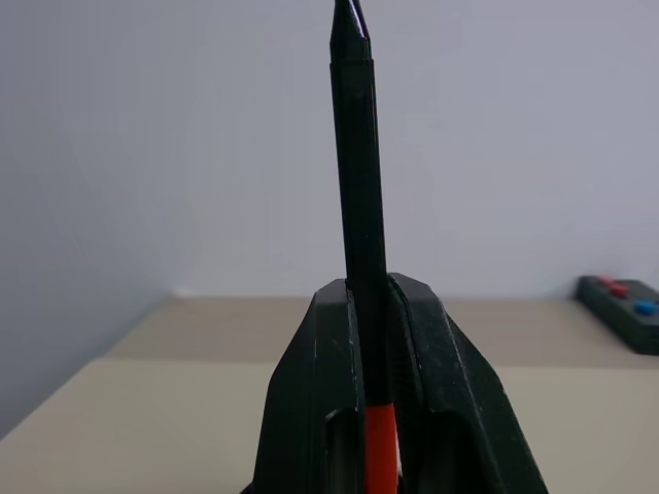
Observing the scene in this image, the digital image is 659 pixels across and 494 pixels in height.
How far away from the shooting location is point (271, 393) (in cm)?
6.4

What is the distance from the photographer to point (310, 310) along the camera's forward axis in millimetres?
82

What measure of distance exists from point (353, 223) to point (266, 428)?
0.049 meters

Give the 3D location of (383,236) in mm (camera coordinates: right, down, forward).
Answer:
(13, -4, 93)

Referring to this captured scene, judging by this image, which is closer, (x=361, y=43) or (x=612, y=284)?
(x=361, y=43)

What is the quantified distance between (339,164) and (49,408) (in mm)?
438

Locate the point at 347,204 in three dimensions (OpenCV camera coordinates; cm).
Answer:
(0.4, -1.1, 9.2)

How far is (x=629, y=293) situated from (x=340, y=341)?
0.646m

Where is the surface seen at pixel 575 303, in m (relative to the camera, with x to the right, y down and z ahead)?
(0.383, 0.079, 0.627)

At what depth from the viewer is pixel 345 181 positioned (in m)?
0.091

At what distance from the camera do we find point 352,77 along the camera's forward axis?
0.285ft

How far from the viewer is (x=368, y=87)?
0.087 m

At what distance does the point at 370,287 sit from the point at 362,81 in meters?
0.045

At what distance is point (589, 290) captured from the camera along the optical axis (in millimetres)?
602

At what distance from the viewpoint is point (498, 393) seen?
0.061 metres

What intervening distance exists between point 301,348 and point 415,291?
2.9cm

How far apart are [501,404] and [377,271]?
4.0 cm

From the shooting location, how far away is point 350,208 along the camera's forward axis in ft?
0.302

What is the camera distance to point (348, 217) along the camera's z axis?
0.093 metres
